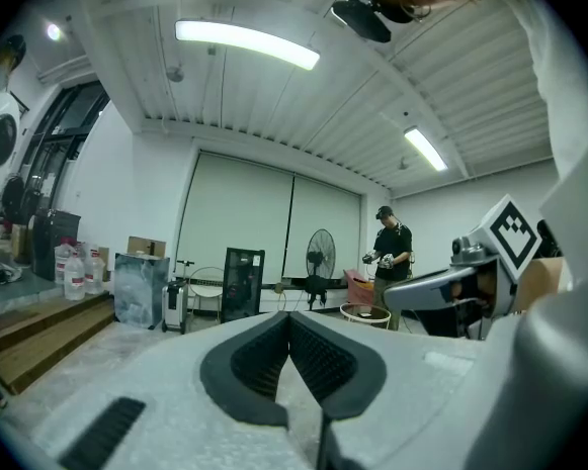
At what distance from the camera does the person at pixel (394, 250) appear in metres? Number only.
1.86
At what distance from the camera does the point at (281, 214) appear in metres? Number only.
2.79
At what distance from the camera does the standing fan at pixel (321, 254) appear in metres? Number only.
2.17
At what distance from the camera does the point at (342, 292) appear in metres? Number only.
3.01
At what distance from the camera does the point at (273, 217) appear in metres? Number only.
2.73
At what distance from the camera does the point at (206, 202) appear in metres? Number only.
2.28
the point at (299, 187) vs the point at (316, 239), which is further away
point at (299, 187)
